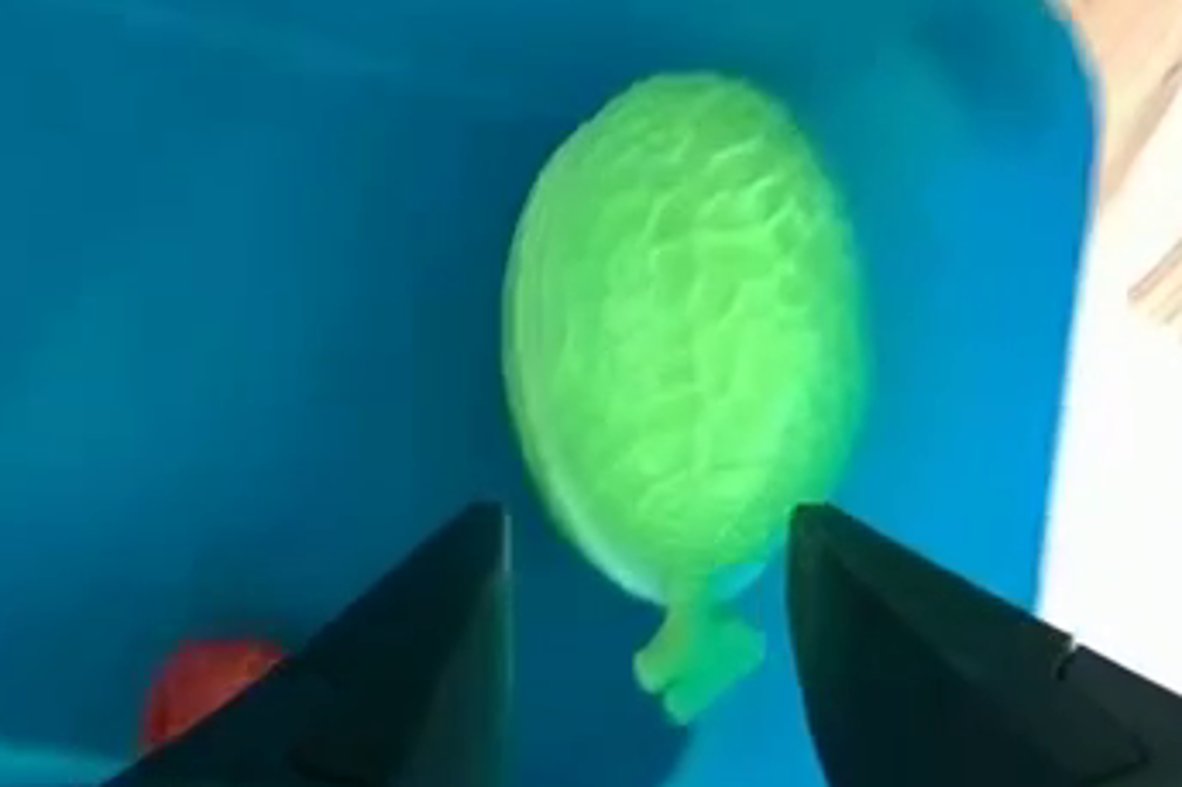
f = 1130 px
Operator: More than 0.02 meters wide: is that true of the green leafy toy vegetable at column 688, row 366?
A. No
B. Yes
Robot: B
Operator: What is the longest dimension of the green leafy toy vegetable at column 688, row 366?
A. 0.086 meters
B. 0.130 meters
Robot: A
Operator: Estimate how far from the lens the green leafy toy vegetable at column 688, row 366 is.
A. 0.074 meters
B. 0.134 meters
C. 0.041 meters
Robot: B
